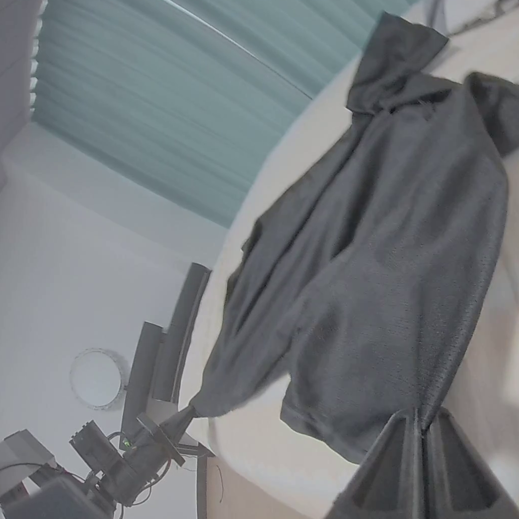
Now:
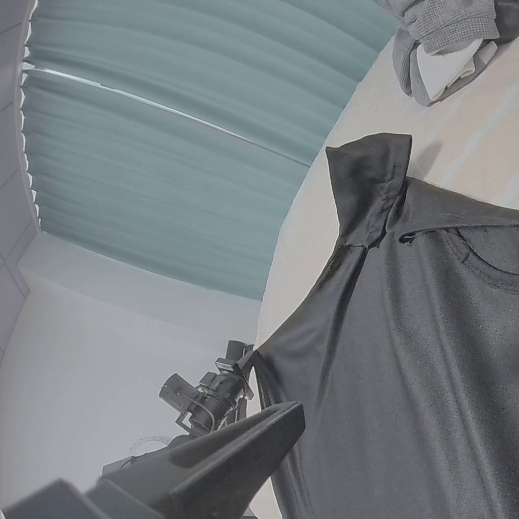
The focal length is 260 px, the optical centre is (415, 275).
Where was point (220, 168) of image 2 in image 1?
[223, 83]
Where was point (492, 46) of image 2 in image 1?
out of view
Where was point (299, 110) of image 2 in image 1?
[317, 42]
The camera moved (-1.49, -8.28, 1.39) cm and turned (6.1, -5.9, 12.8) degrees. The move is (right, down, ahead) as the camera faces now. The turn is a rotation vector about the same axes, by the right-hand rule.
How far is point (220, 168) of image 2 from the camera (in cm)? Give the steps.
Match in image 1: (223, 83)
Lens distortion: too large to triangulate
Estimated depth ≈ 136.0 cm
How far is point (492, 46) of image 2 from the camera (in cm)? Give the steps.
Match in image 1: out of view, so can't triangulate
Estimated depth ≈ 21.2 cm
